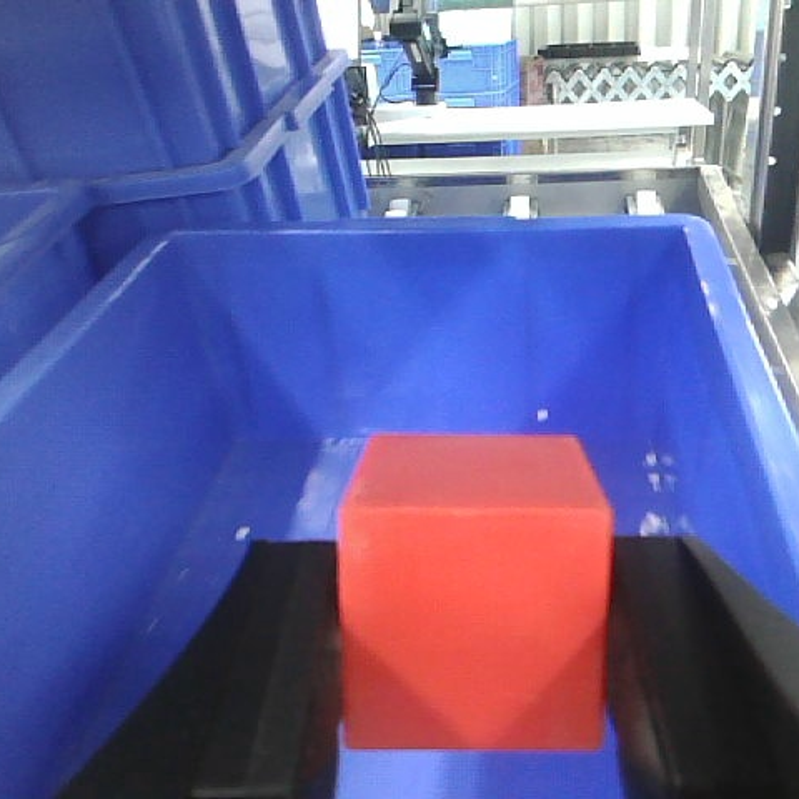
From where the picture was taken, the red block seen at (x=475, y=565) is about 10.5 cm away.
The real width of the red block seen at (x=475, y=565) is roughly 3.5 cm.
